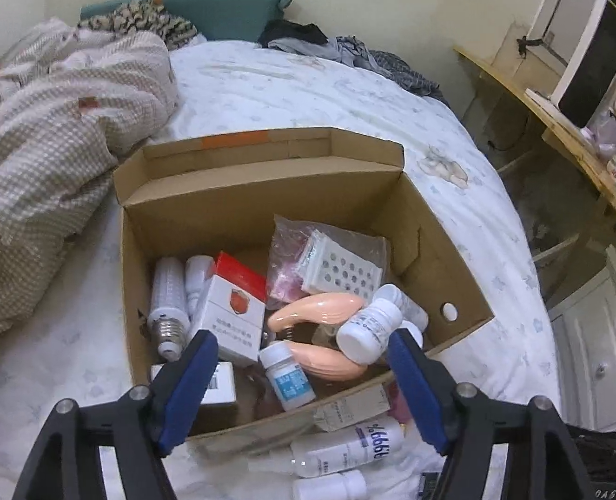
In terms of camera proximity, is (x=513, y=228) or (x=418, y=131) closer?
(x=513, y=228)

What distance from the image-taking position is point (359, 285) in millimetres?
280

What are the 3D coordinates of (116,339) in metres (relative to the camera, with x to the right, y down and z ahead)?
(-0.184, 0.086, 0.222)

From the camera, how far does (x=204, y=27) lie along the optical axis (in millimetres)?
741

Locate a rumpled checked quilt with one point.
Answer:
(23, 171)

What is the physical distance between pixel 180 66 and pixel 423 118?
0.660 meters

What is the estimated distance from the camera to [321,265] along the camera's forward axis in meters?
0.263

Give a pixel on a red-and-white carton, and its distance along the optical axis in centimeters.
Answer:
(235, 301), 23.0 centimeters

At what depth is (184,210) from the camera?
227mm

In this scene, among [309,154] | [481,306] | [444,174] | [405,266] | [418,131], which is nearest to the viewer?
[481,306]

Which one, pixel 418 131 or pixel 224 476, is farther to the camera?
pixel 418 131

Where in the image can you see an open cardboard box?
(432, 255)

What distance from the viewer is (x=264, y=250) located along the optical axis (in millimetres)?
316

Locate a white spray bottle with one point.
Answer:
(348,445)

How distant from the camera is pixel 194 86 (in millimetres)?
535

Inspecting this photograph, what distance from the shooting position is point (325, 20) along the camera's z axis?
775 millimetres

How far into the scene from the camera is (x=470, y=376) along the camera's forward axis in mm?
273

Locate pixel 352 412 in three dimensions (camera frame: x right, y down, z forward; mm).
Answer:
(37, 136, 211)

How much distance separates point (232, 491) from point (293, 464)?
6.0 centimetres

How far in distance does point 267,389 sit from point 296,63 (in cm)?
83.2

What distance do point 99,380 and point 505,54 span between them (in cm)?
140.0

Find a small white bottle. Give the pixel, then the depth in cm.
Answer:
(330, 492), 16.5 cm
